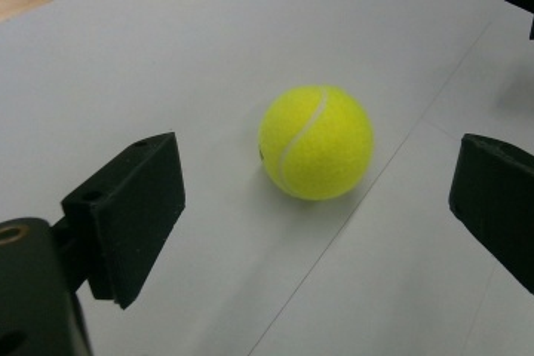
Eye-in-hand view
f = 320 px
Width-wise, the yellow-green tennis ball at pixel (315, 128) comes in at 0.063 m.
